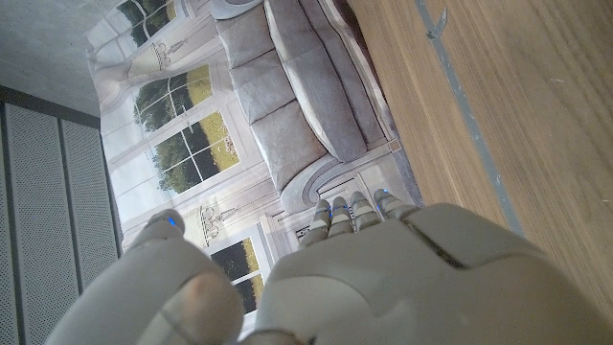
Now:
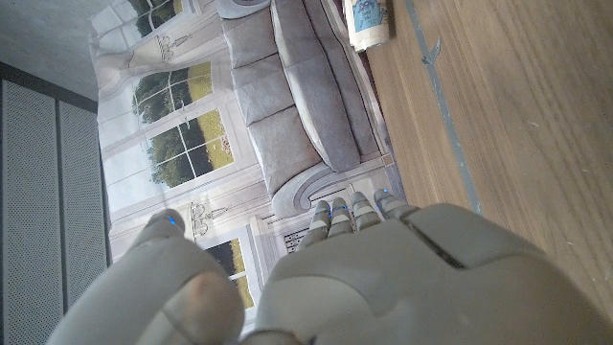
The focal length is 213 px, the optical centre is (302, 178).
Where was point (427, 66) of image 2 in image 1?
[433, 41]
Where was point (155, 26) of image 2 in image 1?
[150, 34]
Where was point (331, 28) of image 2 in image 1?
[327, 18]
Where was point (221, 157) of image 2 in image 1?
[226, 158]
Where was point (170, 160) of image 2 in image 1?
[176, 166]
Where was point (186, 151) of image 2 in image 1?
[191, 156]
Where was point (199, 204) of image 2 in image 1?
[208, 207]
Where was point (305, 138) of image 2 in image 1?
[308, 131]
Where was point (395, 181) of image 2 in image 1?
[403, 167]
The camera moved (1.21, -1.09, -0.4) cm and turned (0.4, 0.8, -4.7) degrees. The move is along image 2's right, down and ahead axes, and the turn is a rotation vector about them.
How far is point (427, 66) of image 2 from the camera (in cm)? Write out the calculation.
Same point in image 1: (433, 41)
Lens distortion: small, but non-square pixels can throw off triangulation
Depth ~ 28.8 cm
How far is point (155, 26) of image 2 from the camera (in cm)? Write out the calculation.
Same point in image 1: (150, 34)
Lens distortion: small, but non-square pixels can throw off triangulation
Depth ~ 76.2 cm
